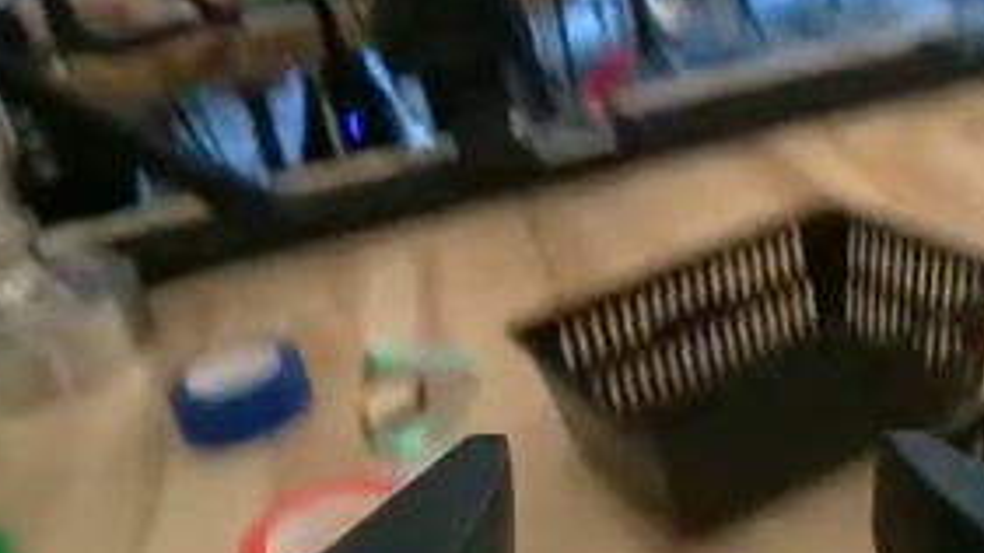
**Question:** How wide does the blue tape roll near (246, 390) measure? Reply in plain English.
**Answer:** My estimate is 5.8 centimeters.

